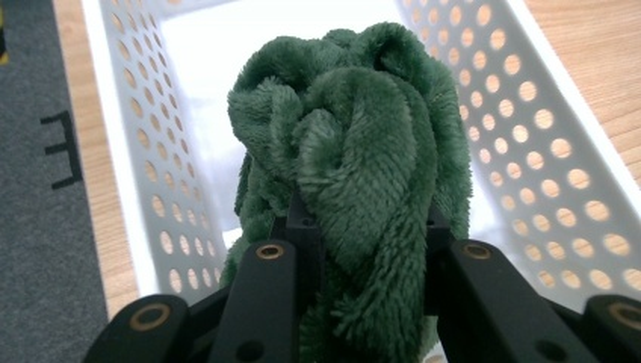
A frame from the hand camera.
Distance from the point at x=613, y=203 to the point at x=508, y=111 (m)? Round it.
About 0.06 m
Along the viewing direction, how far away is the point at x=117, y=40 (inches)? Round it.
About 5 in
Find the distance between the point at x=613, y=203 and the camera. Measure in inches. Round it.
About 5 in
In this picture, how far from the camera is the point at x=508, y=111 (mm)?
About 156 mm
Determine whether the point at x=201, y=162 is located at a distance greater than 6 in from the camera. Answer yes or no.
Yes
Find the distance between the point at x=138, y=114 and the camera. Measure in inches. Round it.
About 5 in
